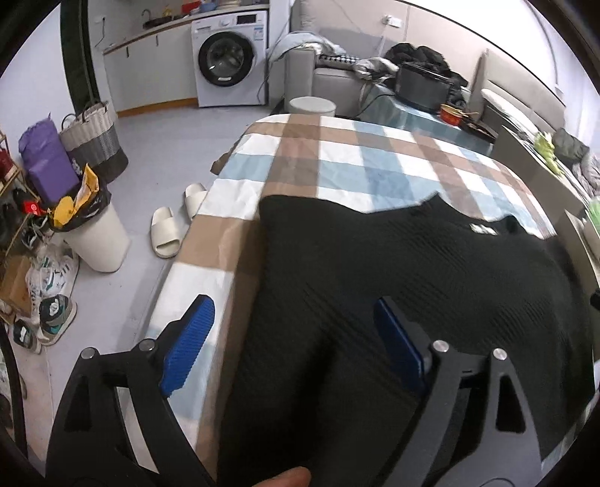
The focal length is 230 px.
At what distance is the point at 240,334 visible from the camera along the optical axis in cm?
18.3

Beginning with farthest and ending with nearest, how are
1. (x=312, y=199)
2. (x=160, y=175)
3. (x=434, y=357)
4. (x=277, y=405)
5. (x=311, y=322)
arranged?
(x=160, y=175) > (x=312, y=199) > (x=311, y=322) > (x=277, y=405) > (x=434, y=357)

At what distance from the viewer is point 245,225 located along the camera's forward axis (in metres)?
0.265

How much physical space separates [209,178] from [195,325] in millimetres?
1272

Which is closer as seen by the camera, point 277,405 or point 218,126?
point 277,405

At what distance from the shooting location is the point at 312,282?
0.628 feet

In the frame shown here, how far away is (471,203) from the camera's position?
0.324 m

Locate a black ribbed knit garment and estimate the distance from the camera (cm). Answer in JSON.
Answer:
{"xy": [394, 284], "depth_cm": 19.3}

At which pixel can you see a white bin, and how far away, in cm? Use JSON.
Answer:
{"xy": [95, 232], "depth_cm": 62.1}

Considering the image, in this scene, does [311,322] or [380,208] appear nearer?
[311,322]

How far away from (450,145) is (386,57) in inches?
76.56

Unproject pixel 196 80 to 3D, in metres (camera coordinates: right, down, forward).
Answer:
(-0.960, -1.530, 1.764)

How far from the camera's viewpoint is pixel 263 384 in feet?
0.457

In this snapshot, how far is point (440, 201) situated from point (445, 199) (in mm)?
64

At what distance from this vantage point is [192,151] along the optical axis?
4.710 ft

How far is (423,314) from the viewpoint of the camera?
17.4cm

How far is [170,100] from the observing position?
2041mm

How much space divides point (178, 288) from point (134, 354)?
15.8 cm

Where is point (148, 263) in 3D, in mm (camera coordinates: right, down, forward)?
(-610, 121, 833)
